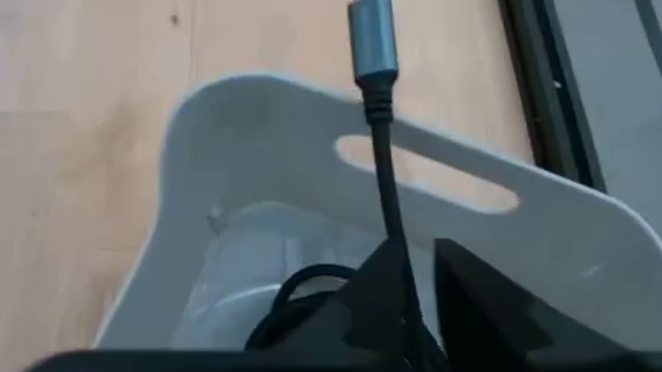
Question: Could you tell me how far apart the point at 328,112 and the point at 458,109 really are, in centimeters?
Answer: 10.4 centimeters

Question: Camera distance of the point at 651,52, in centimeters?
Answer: 132.5 centimeters

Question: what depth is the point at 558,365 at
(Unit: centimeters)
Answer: 4.7 centimeters

